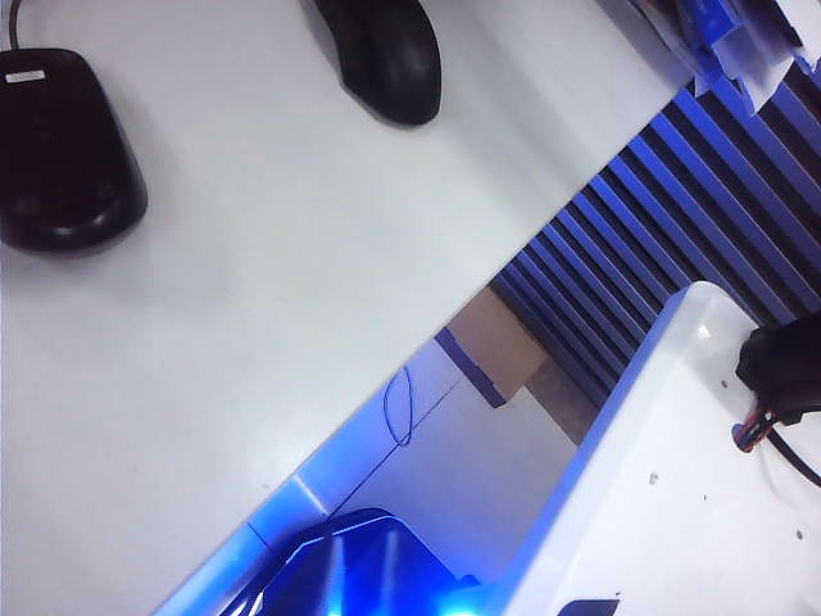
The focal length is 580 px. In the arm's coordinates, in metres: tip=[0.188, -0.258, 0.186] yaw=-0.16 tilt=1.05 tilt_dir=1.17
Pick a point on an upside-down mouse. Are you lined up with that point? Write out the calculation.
Upside-down mouse: at (58, 146)
Going straight down, the gripper lands at: (229, 590)
Offset right in the picture: about -0.097 m
Offset up in the picture: about 0.147 m
Picture right, in the arm's axes = (cos(yaw), sin(yaw)) = (cos(-0.16), sin(-0.16)) = (0.987, -0.159)
Picture up, in the arm's axes = (-sin(yaw), cos(yaw)) = (0.159, 0.987)
Move = offset right * picture right + offset up * picture up = -0.097 * (0.987, -0.159) + 0.147 * (0.159, 0.987) = (-0.072, 0.161) m
Goal = tip + move = (0.188, -0.258) + (-0.072, 0.161) = (0.116, -0.097) m
Length of the move = sqrt((-0.072)^2 + 0.161^2) = 0.176 m
Lined up (within 0.02 m)? 0.176 >= 0.02, so no
